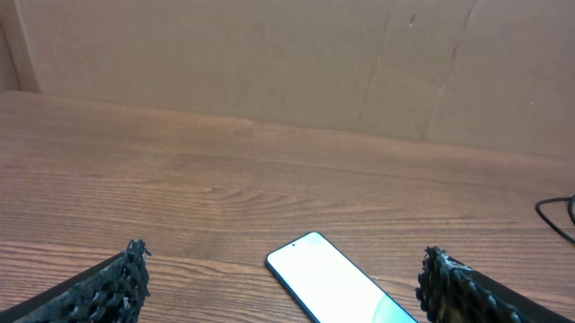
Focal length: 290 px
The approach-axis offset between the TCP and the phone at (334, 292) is 5 inches.
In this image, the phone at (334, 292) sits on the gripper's right.
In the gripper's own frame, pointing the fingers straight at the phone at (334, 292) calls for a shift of 2 inches right and 6 inches down.
